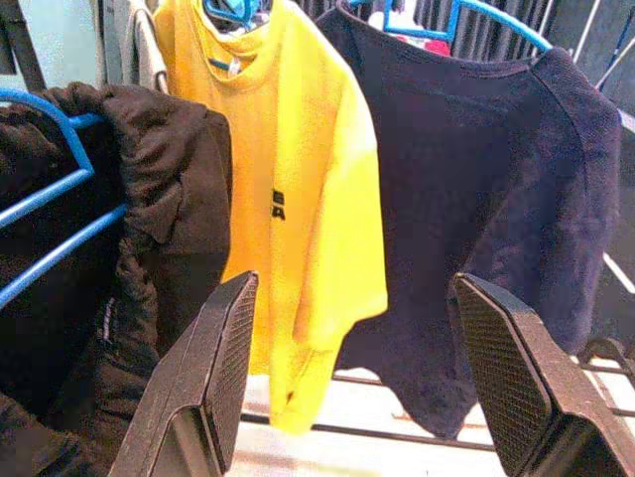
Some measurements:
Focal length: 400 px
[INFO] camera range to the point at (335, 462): 0.765 meters
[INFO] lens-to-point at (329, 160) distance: 0.298 meters
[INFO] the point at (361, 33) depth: 0.361 meters
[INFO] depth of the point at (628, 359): 0.760 meters
